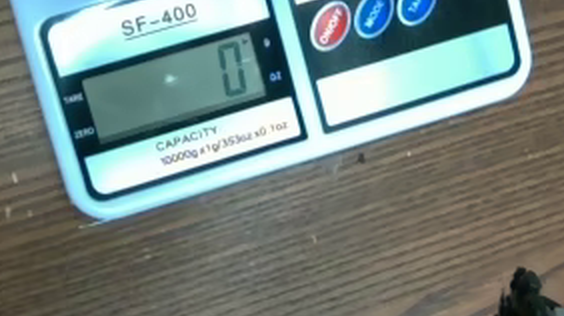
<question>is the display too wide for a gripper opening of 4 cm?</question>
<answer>no</answer>
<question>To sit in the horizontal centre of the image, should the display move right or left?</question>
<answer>right</answer>
